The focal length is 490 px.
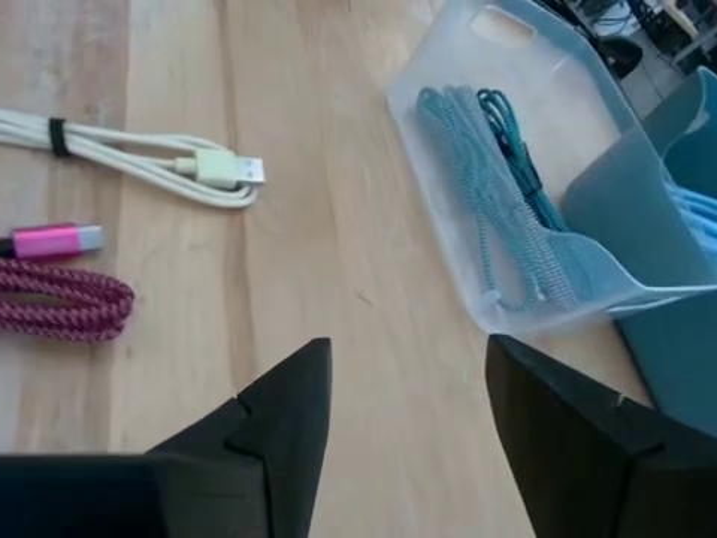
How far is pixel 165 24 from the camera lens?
0.751ft

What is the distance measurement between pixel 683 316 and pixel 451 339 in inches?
6.39

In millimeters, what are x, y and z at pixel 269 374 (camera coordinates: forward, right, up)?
(83, -15, -18)

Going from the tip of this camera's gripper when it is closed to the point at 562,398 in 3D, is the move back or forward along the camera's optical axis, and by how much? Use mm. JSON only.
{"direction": "back", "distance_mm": 36}

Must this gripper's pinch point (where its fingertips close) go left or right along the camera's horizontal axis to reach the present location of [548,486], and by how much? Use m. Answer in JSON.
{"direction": "right", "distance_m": 0.019}

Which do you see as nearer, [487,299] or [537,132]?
[487,299]

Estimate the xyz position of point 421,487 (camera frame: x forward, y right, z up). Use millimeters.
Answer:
(189, 25, -86)

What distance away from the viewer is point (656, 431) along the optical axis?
0.204 ft

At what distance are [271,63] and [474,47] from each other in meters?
0.249

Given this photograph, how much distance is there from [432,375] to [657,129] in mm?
253

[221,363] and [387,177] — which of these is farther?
[387,177]

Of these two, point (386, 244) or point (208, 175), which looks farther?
point (386, 244)

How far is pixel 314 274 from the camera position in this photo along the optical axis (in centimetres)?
21.0

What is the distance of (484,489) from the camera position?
20.6 centimetres

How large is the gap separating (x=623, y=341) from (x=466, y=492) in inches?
7.87

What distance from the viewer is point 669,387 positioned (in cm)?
30.5

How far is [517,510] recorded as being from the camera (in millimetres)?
212

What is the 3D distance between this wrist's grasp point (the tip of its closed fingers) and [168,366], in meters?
0.088

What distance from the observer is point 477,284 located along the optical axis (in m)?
0.267

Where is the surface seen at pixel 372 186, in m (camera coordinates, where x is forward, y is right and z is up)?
(0.262, 0.008, 0.045)

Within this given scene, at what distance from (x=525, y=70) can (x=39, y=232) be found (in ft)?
1.538

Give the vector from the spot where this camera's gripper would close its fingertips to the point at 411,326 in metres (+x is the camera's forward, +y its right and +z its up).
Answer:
(0.119, 0.014, -0.008)

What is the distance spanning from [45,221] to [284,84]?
146 mm

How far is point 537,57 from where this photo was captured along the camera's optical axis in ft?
1.721

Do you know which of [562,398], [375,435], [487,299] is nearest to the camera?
[562,398]

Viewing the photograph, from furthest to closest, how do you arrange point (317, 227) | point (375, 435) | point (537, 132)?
point (537, 132) > point (317, 227) > point (375, 435)

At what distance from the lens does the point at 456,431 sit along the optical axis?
21.3 centimetres
